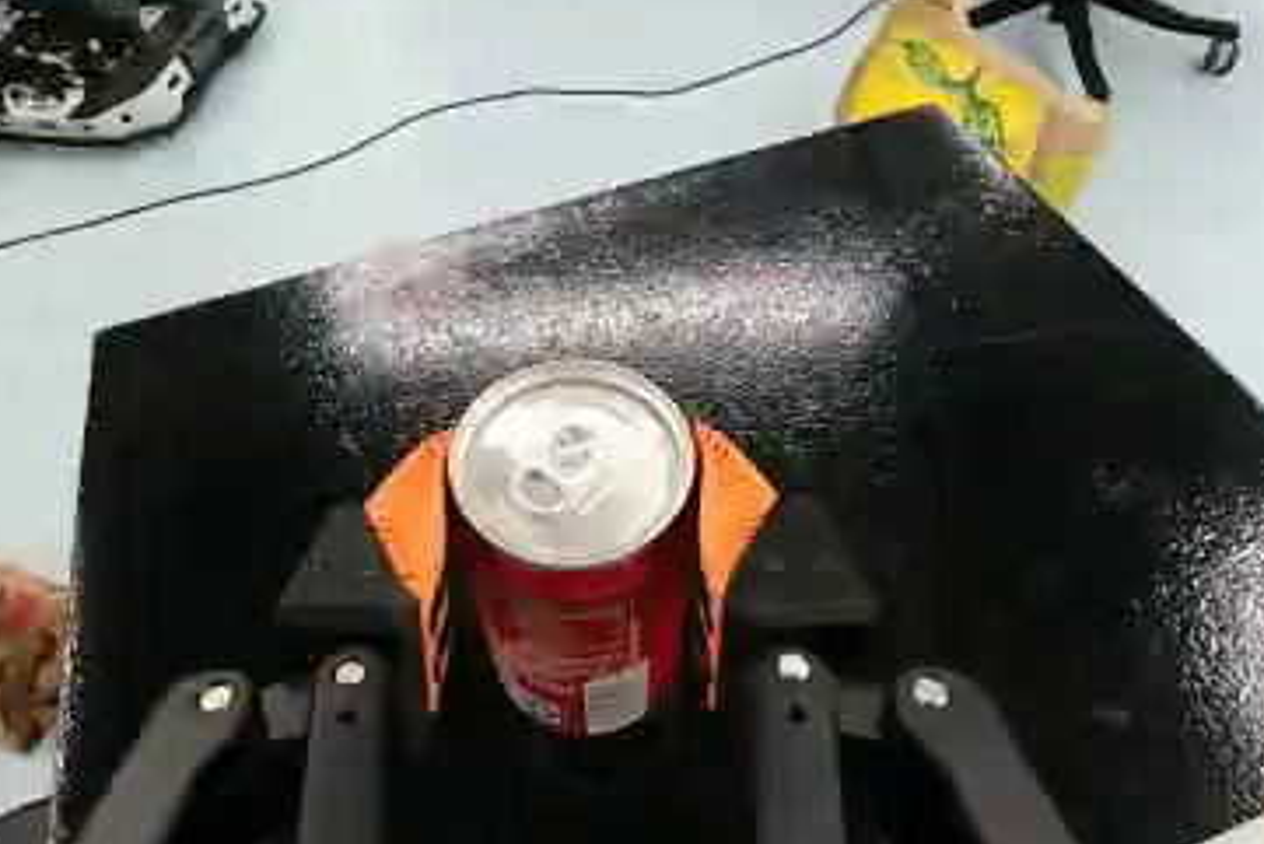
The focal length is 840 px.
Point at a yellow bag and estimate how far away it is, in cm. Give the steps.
Location: (926, 61)
Edge pixels: (877, 33), (1105, 123)
Apparent span = sqrt((1105 - 877)**2 + (123 - 33)**2) = 245 px
Real span ~ 42.3 cm
Distance = focal length * real span / apparent span = 840 * 42.3 / 245 = 145.0 cm
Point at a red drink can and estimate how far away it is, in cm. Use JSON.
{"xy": [575, 457], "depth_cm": 19.1}
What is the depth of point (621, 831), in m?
0.258
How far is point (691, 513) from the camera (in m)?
0.187
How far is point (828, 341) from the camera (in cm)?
37.0
